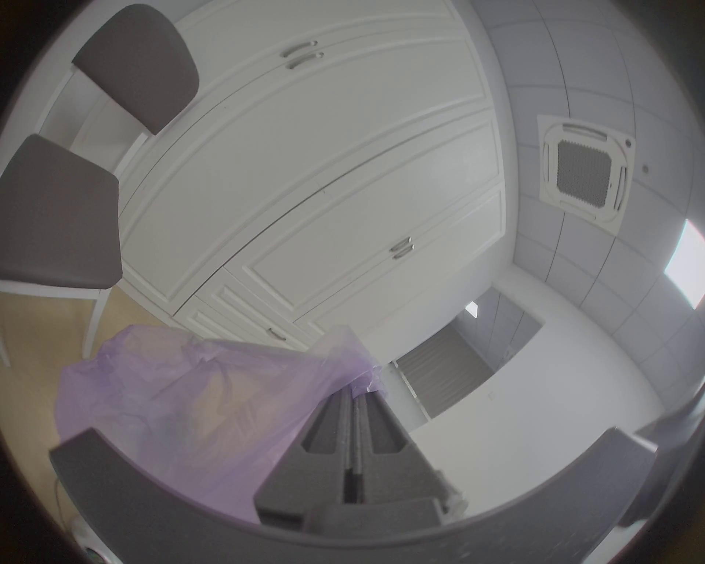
The distance from the camera to the surface at (343, 154) is 533 millimetres.
The distance from the camera to the surface at (424, 320) is 2229 millimetres.
The distance from the camera to the surface at (433, 286) is 1047 millimetres.
The distance from the camera to the surface at (514, 279) is 2240 millimetres.
The distance from the camera to the surface at (287, 159) is 489 millimetres.
The distance from the camera to the surface at (262, 321) is 783 millimetres.
